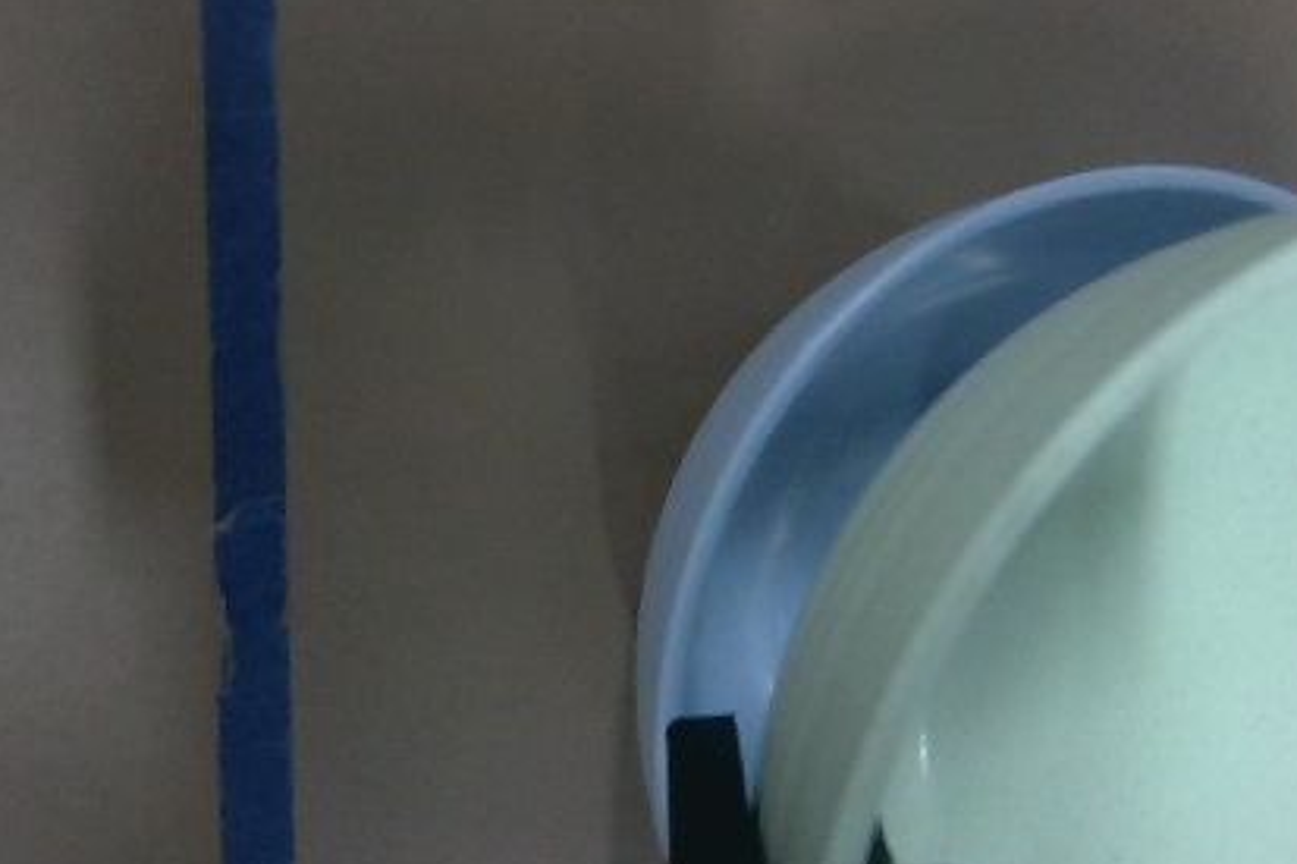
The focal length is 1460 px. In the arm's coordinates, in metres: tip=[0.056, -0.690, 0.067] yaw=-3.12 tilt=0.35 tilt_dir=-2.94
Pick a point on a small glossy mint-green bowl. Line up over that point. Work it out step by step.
Small glossy mint-green bowl: pixel (1226, 614)
Where the gripper would land: (583, 643)
Gap right in the image ~ 0.055 m
Gap up in the image ~ 0.019 m
Image right, in the arm's axes = (cos(yaw), sin(yaw)) = (cos(-3.12), sin(-3.12)) = (-1.000, -0.022)
Image up, in the arm's axes = (-sin(yaw), cos(yaw)) = (0.022, -1.000)
Move = gap right * image right + gap up * image up = 0.055 * (-1.000, -0.022) + 0.019 * (0.022, -1.000) = (-0.055, -0.020) m
New position = tip + move = (0.056, -0.690) + (-0.055, -0.020) = (0.001, -0.710) m
Length of the move = sqrt((-0.055)**2 + (-0.020)**2) = 0.059 m
Lined up before moving (within 0.02 m)? 0.059 >= 0.02, so no
